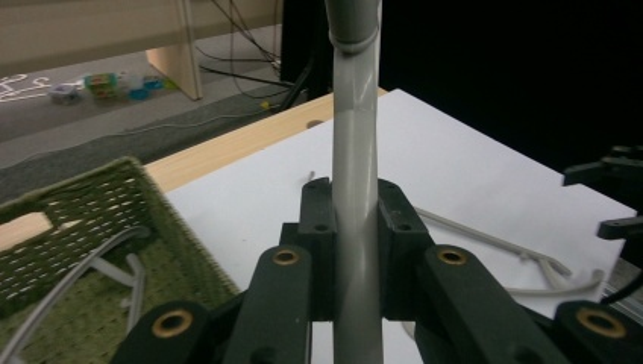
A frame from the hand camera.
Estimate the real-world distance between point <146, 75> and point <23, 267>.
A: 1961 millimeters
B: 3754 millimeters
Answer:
A
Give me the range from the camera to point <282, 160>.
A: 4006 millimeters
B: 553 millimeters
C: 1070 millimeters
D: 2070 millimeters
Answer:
B
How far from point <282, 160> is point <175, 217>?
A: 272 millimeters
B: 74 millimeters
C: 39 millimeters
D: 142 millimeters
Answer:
A
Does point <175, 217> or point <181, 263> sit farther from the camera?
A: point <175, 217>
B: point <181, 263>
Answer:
B
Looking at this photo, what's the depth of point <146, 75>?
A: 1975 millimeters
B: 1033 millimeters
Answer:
A
